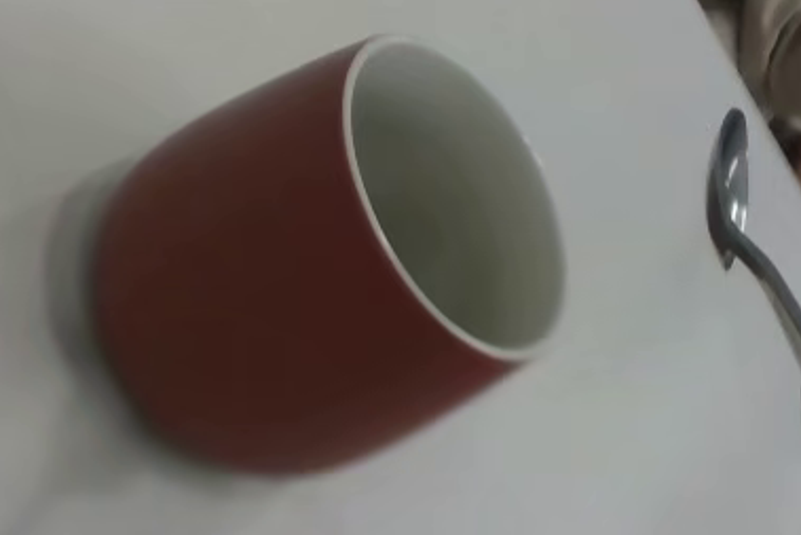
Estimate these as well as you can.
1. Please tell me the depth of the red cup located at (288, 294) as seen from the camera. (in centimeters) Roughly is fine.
27 centimeters
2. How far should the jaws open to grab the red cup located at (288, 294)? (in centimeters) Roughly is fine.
11 centimeters
